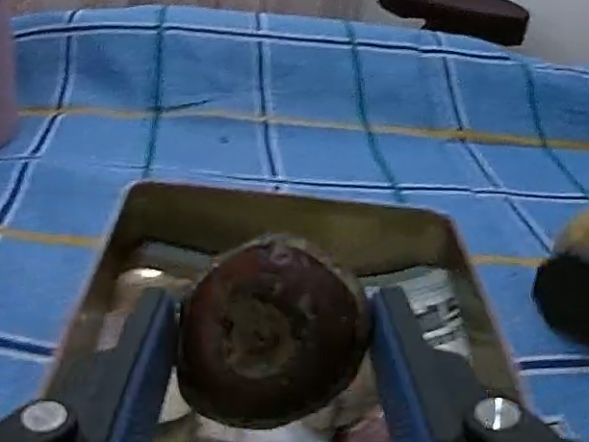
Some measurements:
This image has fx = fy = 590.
### Locate the blue checked cloth and estimate the distance from the camera (centimetres).
x=191, y=94, 43 cm

### width check, the dark purple-brown round fruit vs 2 cm: is it wider
Yes or no?
Yes

### At which pixel can you see the shiny rectangular tray, and how far away, in centimetres?
x=288, y=209, 26 cm

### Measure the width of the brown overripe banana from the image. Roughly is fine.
Not in view

